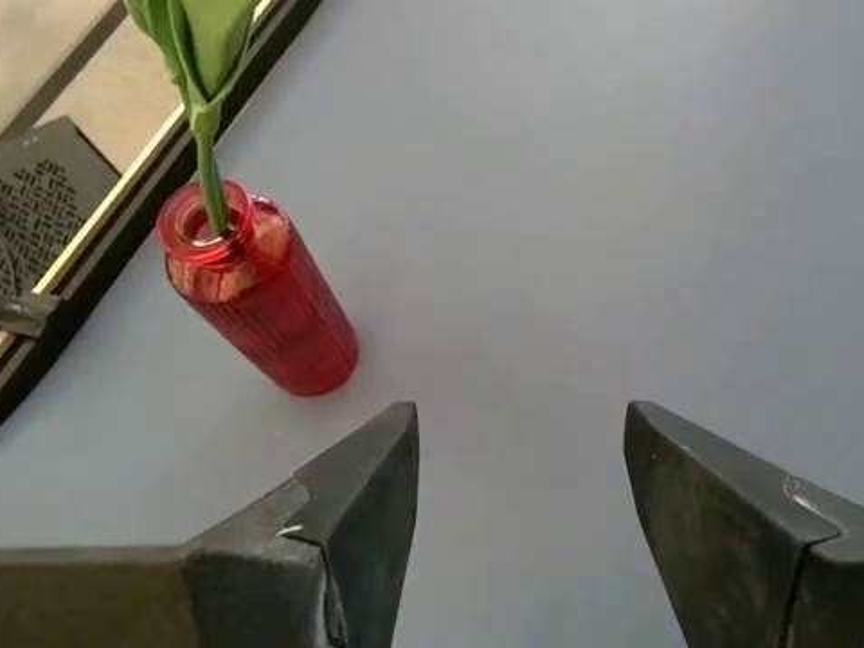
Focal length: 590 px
How much space is there between your fingertips and the red vase at pixel (263, 308) in cm?

approx. 15.2 cm

